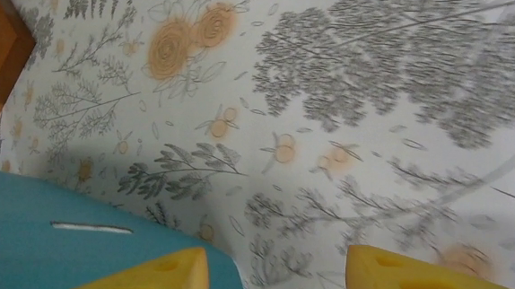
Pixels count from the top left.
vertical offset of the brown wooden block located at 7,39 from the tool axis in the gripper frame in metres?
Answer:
0.006 m up
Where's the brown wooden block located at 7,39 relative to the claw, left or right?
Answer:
left
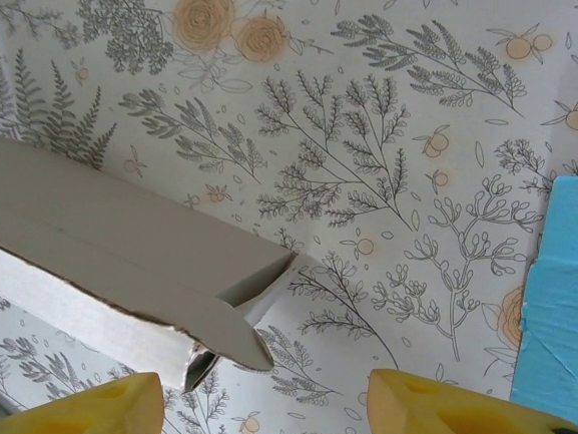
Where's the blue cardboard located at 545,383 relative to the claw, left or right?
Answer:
right
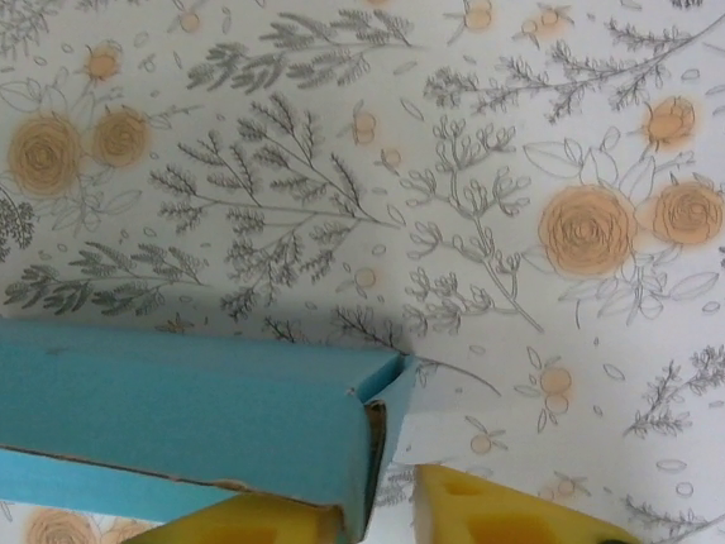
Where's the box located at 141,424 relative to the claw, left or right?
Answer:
left
